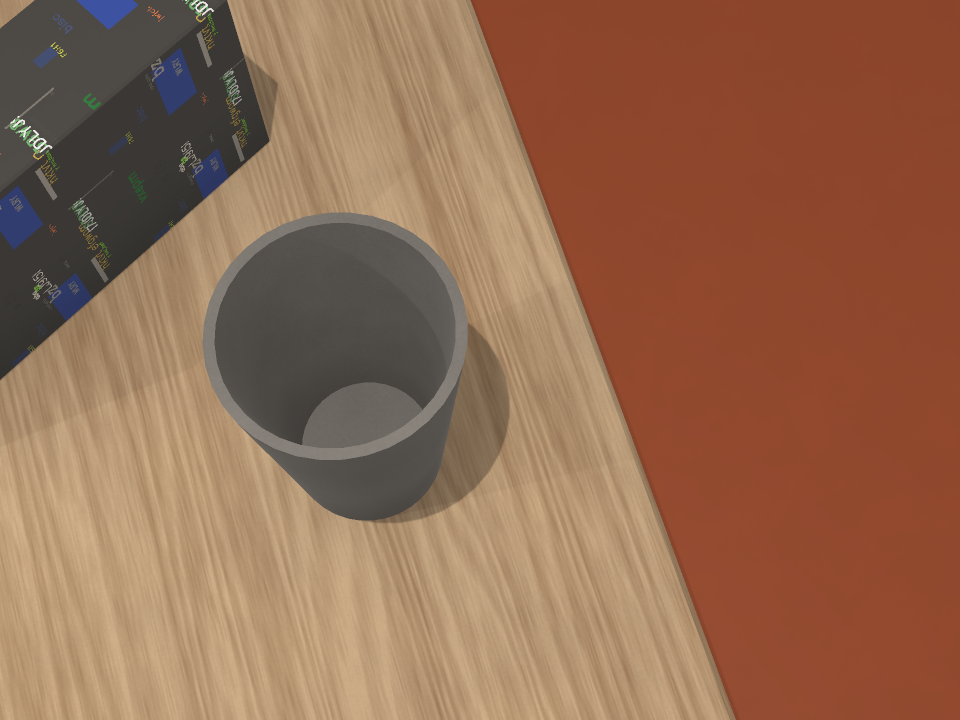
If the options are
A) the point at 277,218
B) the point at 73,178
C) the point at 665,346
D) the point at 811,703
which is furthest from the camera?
the point at 665,346

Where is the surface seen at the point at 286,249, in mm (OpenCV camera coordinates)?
(-50, -29, 397)

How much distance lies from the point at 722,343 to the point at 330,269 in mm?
1092

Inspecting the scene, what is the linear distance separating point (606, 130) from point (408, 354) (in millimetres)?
1136

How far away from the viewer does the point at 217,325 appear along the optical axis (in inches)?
15.13

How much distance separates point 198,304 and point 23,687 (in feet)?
0.427

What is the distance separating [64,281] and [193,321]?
4.3 cm

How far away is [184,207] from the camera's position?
49.9 cm

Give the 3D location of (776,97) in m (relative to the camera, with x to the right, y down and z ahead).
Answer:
(0.304, -0.269, 1.562)

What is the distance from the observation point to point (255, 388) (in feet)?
1.374

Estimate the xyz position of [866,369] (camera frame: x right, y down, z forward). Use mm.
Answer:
(371, 9, 1459)

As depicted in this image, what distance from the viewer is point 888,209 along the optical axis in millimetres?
1516

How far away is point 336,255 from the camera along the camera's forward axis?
40.7 cm

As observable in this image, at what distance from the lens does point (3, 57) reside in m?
0.427

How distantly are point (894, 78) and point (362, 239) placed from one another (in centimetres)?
128.2

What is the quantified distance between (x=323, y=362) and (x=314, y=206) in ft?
0.230

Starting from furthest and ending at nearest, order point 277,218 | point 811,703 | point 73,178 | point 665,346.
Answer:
point 665,346
point 811,703
point 277,218
point 73,178

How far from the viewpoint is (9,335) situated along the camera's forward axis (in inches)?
18.49

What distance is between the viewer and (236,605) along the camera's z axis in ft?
1.506

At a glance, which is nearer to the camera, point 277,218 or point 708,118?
point 277,218

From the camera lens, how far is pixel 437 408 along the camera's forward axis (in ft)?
1.228

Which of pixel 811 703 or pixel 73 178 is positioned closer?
pixel 73 178
